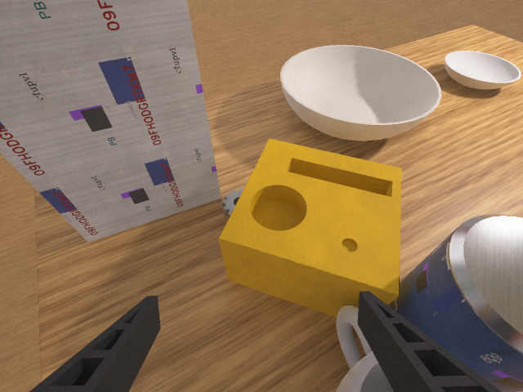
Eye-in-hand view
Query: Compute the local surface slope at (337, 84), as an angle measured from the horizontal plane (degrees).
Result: 34
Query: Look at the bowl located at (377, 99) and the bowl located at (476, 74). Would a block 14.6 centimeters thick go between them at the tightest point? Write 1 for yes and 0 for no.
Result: 0
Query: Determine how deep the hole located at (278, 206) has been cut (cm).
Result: 2.0
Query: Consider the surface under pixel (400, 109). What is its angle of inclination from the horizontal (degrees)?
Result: 39
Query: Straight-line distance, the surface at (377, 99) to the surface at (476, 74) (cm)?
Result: 20.7
